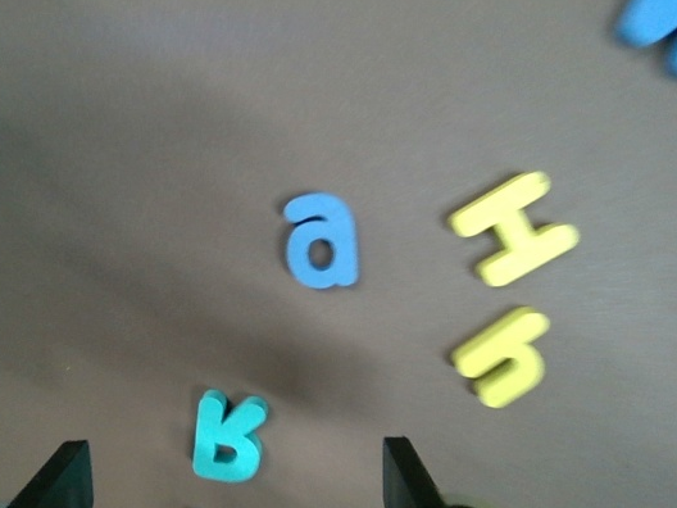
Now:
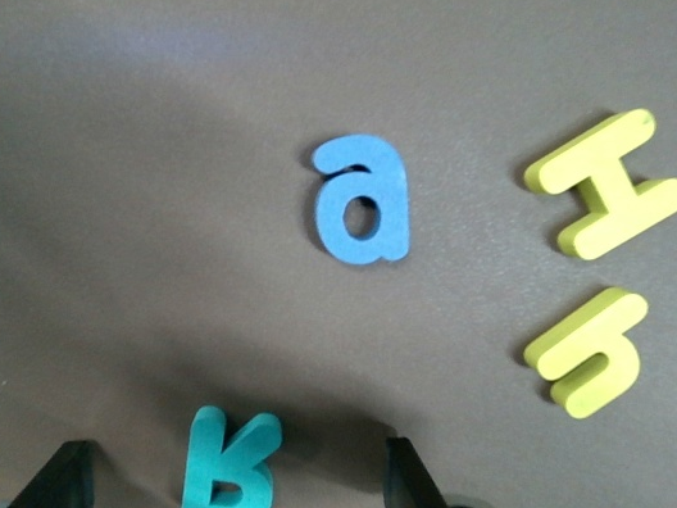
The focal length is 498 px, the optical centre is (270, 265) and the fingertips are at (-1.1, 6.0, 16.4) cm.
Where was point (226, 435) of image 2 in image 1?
[224, 411]
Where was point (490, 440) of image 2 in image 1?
[429, 422]
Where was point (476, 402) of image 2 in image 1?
[416, 392]
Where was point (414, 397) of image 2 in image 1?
[368, 387]
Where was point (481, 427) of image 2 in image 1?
[421, 412]
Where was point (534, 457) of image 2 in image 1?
[463, 437]
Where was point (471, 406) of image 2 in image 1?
[412, 395]
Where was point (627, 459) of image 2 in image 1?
[537, 440]
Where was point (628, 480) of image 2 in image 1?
[539, 457]
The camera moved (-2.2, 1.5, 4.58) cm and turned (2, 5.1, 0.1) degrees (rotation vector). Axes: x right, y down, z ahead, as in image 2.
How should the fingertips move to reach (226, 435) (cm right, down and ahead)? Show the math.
Same point in image 1: (224, 411)
Lens distortion: small
With the camera's turn undone = (224, 411) rotated by (-2, -5.1, -0.1) degrees = (178, 432)
Shift in x = 178 − 226 = -48 px
Pixels from centre = 178 − 270 = -92 px
Depth = (focal length × move right − pixels from centre × move ahead) / shift = (498 × (-2.2) − (-92) × 4.58) / (-48) = (-1095.6 − (-421.36)) / (-48) = -674.24 / (-48) = 14.0 cm
Right of the camera = (x − centre x) × depth / focal length = (226 − 270) × 14.0 / 498 = -1.2 cm
Down from the camera = (y − centre y) × depth / focal length = (435 − 265) × 14.0 / 498 = 4.8 cm
Offset = (right, down, depth) − fingertips = (-1.2, 4.8, 14.0) − (-1.1, 6.0, 16.4) = (-0.1, -1.2, -2.4) cm
Between the fingers? maybe
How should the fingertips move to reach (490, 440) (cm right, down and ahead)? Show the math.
Same point in image 1: (429, 422)
Lens distortion: small
With the camera's turn undone = (429, 422) rotated by (-2, -5.1, -0.1) degrees = (383, 437)
Shift in x = 383 − 490 = -107 px
Pixels from centre = 383 − 270 = 113 px
Depth = (focal length × move right − pixels from centre × move ahead) / shift = (498 × (-2.2) − 113 × 4.58) / (-107) = (-1095.6 − 517.54) / (-107) = -1613.14 / (-107) = 15.1 cm
Right of the camera = (x − centre x) × depth / focal length = (490 − 270) × 15.1 / 498 = 6.7 cm
Down from the camera = (y − centre y) × depth / focal length = (440 − 265) × 15.1 / 498 = 5.3 cm
Offset = (right, down, depth) − fingertips = (6.7, 5.3, 15.1) − (-1.1, 6.0, 16.4) = (7.8, -0.7, -1.3) cm
Between the fingers? no
